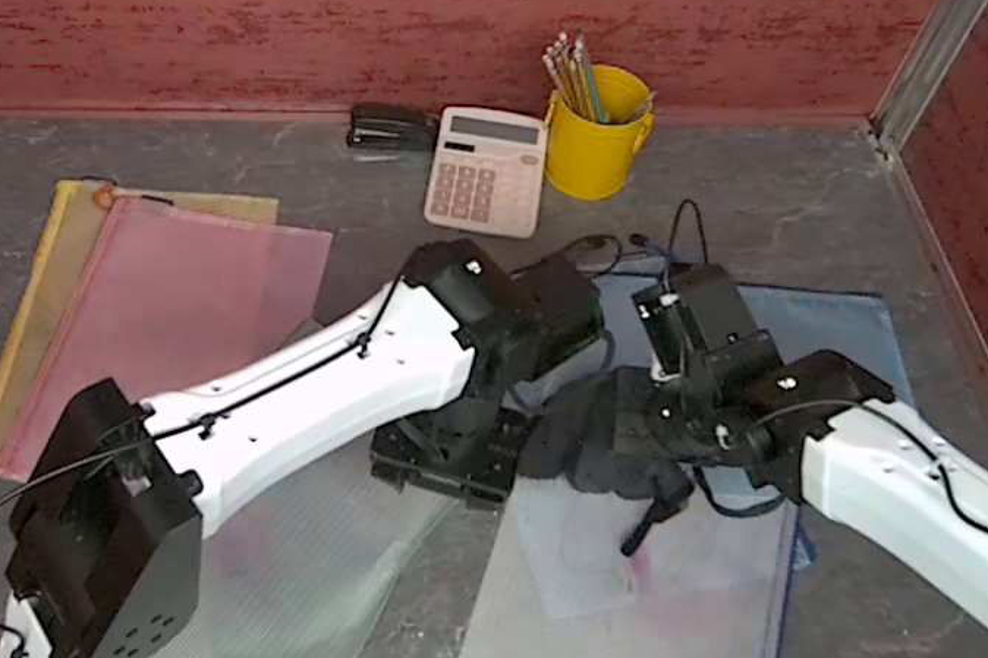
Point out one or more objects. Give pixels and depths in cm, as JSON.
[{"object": "pencils in mug", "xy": [569, 65], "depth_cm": 105.6}, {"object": "yellow mug", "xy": [590, 156], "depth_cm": 112.3}, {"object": "black stapler", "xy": [375, 131], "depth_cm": 120.4}]
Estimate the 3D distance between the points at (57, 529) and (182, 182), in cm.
67.6
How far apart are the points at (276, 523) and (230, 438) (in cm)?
42.3
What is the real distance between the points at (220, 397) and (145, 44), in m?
0.726
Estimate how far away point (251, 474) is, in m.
0.524
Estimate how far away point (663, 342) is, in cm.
69.1
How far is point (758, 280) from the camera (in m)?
1.094
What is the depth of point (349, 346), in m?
0.563
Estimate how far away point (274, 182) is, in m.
1.183
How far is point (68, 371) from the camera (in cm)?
101.2
